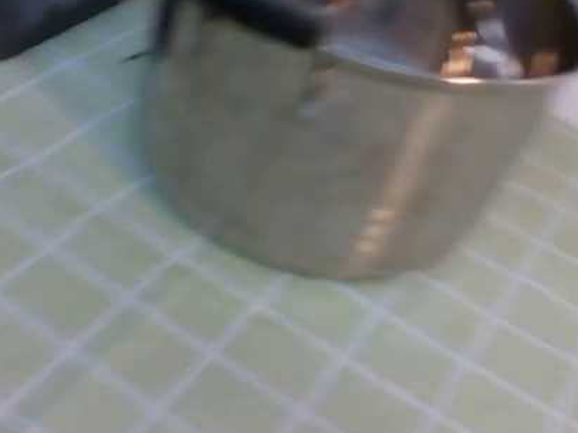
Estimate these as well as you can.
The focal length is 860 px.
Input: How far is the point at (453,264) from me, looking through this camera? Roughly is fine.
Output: ~0.47 meters
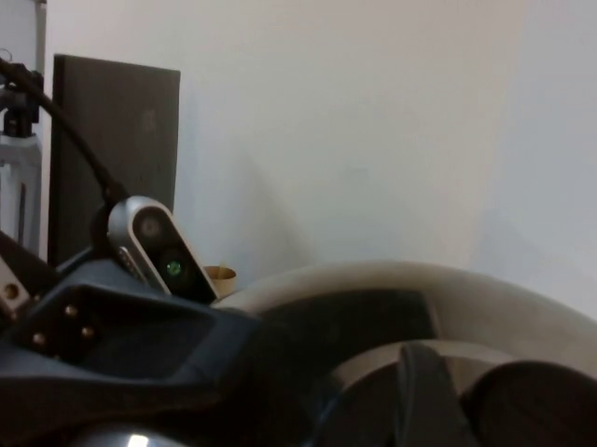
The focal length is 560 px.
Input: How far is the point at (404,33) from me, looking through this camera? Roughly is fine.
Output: ~0.73 meters
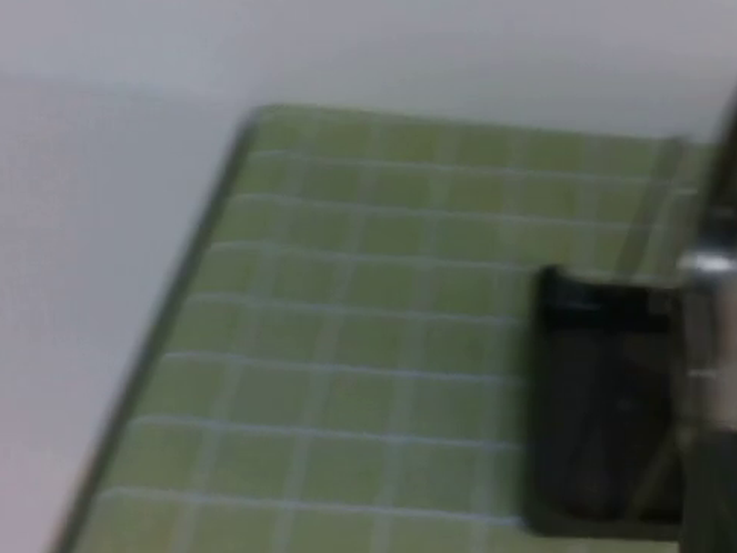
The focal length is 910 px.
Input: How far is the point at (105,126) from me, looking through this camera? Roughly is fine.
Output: ~0.69 meters
